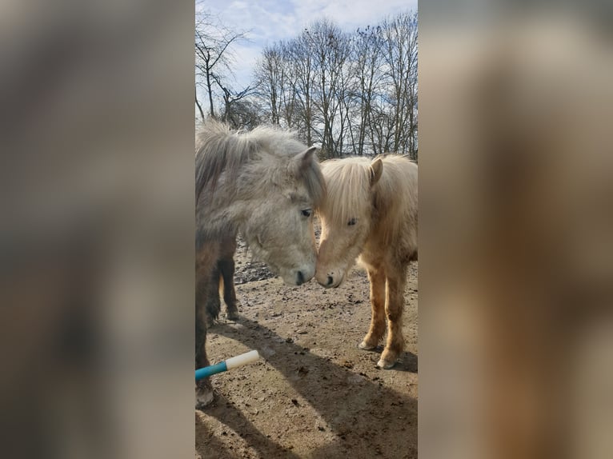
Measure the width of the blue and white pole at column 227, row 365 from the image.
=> 3 cm
